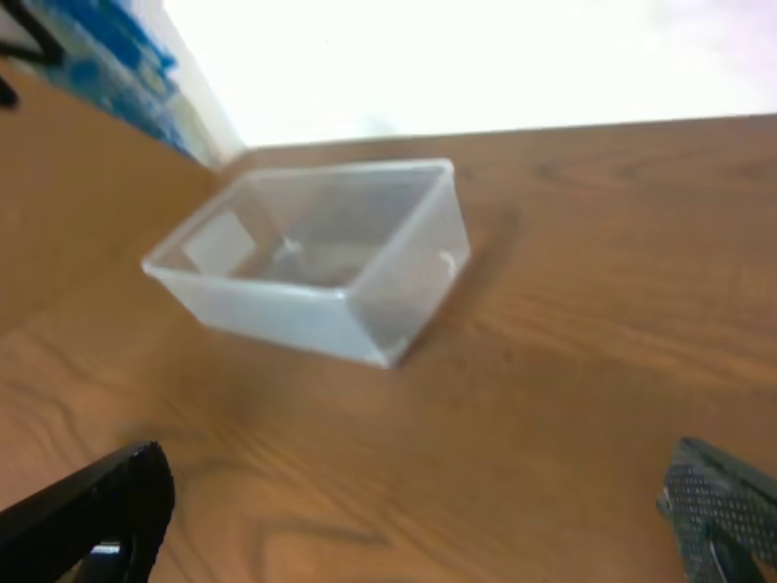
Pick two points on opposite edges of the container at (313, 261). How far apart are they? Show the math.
Real span ≈ 31.8 cm
Edges: (156, 277), (467, 259)
Span in pixels = √((467 − 156)² + (277 − 259)²) = 312 px
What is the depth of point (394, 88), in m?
0.766
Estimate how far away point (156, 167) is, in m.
0.963
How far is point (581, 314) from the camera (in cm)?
41.2
